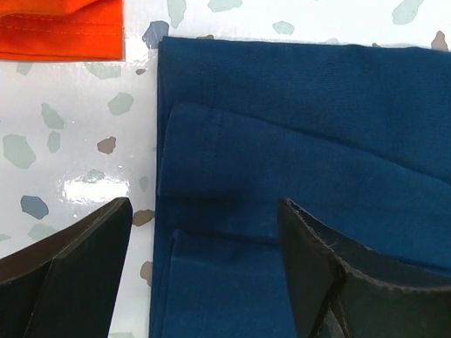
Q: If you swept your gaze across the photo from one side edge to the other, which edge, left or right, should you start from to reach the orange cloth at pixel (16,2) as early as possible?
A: left
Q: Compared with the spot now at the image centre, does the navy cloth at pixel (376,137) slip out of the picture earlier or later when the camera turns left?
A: earlier
